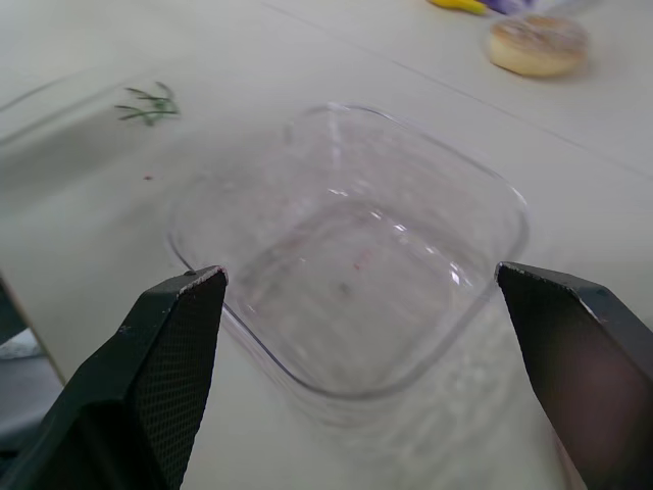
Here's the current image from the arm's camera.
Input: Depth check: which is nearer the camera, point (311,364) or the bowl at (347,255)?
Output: point (311,364)
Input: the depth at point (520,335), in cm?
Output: 9.2
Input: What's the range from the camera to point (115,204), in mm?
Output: 311
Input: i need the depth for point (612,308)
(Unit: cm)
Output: 6.8
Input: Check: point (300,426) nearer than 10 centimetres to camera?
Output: No.
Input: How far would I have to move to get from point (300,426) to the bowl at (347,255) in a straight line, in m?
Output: 0.111
